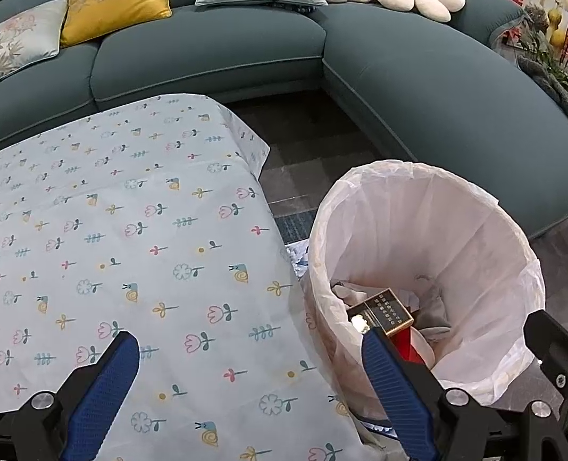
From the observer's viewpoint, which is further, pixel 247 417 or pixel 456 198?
pixel 456 198

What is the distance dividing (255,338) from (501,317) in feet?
0.844

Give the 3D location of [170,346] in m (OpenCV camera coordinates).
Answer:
(-0.086, 0.090, 0.232)

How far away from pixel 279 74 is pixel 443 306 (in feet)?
2.578

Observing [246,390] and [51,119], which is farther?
[51,119]

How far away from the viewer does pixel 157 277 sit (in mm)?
269

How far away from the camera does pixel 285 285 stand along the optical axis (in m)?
0.270

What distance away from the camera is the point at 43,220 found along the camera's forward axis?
303mm

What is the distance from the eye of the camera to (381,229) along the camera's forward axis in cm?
40.0

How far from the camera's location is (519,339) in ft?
0.704

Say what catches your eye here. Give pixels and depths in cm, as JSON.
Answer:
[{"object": "light blue floral cloth", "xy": [61, 269], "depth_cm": 26.6}]

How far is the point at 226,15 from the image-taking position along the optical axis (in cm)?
83.9

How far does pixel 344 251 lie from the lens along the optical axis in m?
0.394

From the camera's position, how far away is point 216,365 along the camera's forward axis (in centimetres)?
22.5

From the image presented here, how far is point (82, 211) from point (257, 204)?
19.4 centimetres

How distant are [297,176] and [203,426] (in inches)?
33.80

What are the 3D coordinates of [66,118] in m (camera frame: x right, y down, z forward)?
(-0.590, -0.321, 0.723)

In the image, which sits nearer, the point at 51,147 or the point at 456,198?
the point at 456,198
